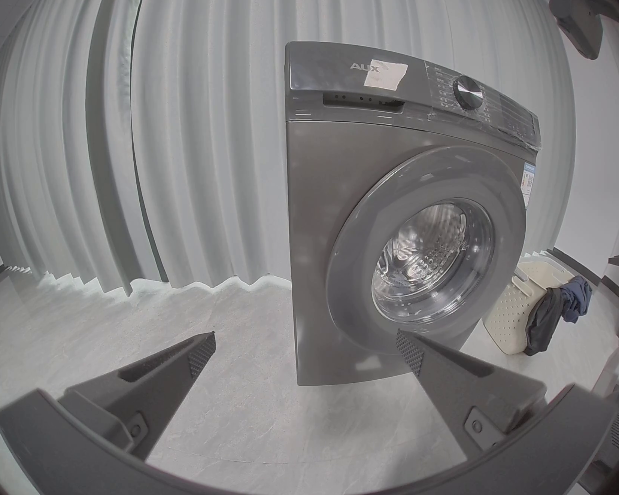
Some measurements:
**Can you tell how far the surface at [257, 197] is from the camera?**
The depth is 0.845 m.

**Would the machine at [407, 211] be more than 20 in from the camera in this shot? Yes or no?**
No

